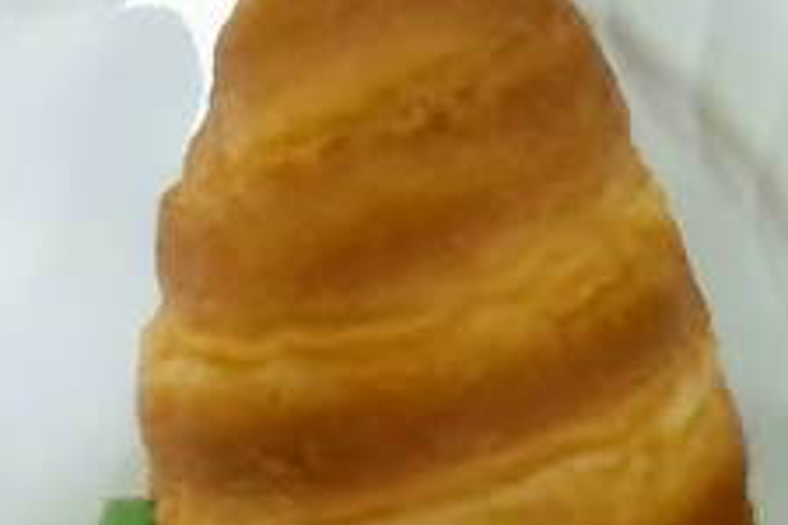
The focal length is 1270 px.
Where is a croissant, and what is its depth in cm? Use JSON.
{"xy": [450, 477], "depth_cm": 11.5}
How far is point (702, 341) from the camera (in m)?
0.129
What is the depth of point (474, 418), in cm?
11.6
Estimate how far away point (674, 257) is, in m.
0.130
